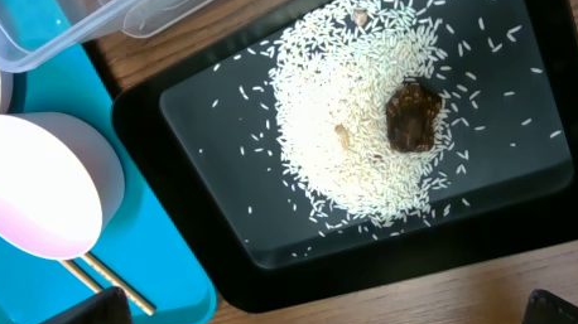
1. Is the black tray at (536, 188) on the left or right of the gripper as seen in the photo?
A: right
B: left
A
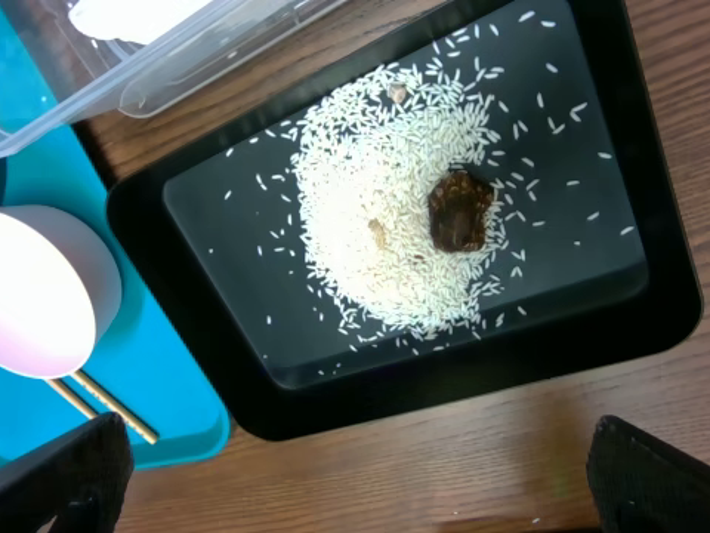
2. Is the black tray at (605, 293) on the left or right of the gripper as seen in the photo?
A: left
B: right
B
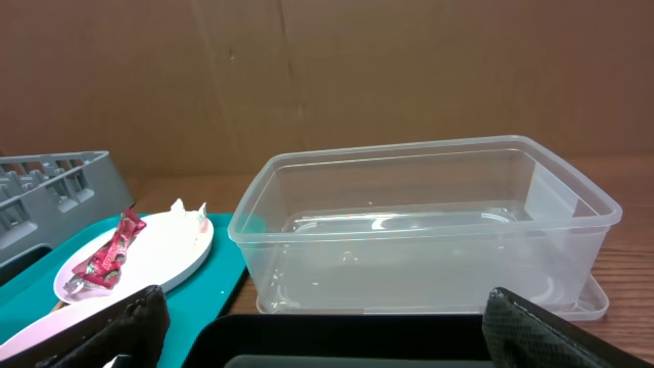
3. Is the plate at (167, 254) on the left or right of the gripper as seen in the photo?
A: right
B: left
B
